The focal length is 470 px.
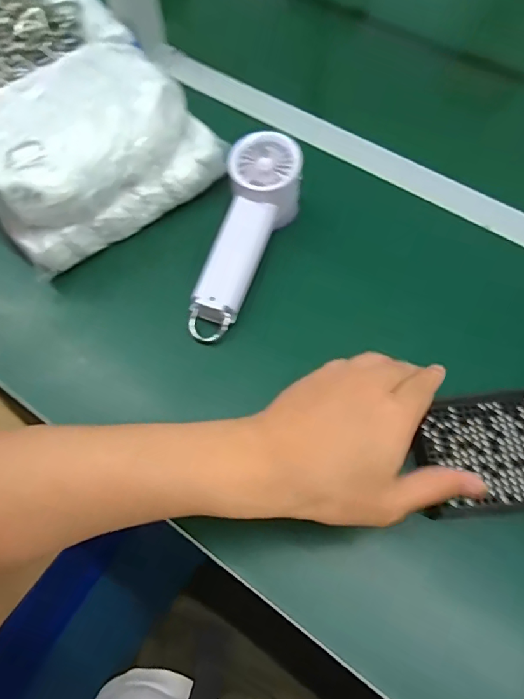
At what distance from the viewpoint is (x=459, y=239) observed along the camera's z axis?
1.845ft

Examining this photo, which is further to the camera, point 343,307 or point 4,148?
point 343,307

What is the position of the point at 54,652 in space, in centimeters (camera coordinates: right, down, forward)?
(-21.2, 31.0, 45.0)

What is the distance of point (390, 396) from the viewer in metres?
0.283

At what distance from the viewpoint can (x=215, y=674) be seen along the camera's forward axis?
0.395 metres

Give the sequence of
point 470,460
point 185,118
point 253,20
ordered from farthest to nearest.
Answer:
point 253,20 → point 185,118 → point 470,460

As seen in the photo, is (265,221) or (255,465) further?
(265,221)

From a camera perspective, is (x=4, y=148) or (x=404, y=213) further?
(x=404, y=213)

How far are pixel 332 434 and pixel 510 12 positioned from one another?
1.115 m

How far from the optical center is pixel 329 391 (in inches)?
11.16

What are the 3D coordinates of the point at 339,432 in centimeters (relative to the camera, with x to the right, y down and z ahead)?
(4.5, 4.9, 27.2)

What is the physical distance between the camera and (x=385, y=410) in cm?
27.8

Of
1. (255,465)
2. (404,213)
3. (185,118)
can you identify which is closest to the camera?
(255,465)

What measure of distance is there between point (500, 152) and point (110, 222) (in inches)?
41.51

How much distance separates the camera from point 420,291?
58.0cm

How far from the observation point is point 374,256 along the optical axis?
590 millimetres

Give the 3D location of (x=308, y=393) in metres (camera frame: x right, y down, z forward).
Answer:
(0.029, 0.028, 0.289)

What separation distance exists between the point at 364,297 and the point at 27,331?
0.382 meters

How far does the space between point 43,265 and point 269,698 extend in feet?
1.438

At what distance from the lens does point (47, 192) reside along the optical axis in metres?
0.398

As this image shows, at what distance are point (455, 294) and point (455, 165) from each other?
80.1 cm

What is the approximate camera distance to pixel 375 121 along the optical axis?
1.211 metres

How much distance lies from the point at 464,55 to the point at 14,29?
937mm
